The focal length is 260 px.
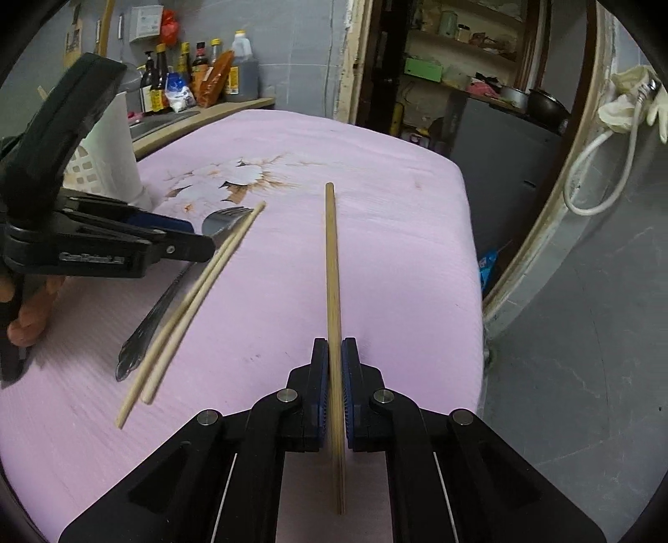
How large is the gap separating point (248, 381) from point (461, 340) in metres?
0.125

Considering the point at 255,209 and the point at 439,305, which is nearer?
the point at 439,305

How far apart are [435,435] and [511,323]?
40.55 inches

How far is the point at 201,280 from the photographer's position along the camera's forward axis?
15.8cm

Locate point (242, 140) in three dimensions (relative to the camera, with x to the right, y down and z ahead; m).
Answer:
(-0.137, -0.214, 0.337)

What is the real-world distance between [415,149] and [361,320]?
0.353m

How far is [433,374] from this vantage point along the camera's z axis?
12.7cm

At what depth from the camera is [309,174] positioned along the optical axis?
0.889 feet

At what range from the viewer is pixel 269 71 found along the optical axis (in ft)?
1.929

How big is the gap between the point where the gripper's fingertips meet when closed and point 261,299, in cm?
5.5

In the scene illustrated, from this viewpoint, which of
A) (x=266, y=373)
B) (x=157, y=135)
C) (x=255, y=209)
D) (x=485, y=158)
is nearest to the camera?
(x=266, y=373)

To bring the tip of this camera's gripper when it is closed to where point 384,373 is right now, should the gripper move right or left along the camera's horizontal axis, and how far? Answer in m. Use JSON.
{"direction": "right", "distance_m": 0.027}

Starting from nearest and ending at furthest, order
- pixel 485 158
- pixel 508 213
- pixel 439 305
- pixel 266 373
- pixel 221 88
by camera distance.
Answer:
pixel 266 373 → pixel 439 305 → pixel 221 88 → pixel 485 158 → pixel 508 213

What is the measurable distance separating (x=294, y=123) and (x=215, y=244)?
33.2 centimetres

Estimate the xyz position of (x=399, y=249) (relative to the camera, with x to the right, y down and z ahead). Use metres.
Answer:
(0.052, -0.023, 0.189)

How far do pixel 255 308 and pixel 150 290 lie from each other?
0.081 m

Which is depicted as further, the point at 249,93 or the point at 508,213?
the point at 508,213

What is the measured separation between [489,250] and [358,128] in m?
0.995

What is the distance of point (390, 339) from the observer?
140 millimetres

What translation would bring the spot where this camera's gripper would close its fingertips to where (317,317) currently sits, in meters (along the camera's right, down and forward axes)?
(-0.009, -0.014, 0.018)

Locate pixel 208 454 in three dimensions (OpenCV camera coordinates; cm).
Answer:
(-3.3, 4.7, 5.2)

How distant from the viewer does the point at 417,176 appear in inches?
11.65

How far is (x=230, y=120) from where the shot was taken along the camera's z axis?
41.3 centimetres

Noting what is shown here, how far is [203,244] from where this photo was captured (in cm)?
16.0

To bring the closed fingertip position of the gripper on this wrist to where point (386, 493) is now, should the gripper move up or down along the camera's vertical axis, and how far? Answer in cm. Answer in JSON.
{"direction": "down", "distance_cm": 6.1}

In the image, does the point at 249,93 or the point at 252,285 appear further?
the point at 249,93

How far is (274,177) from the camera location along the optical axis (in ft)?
0.851
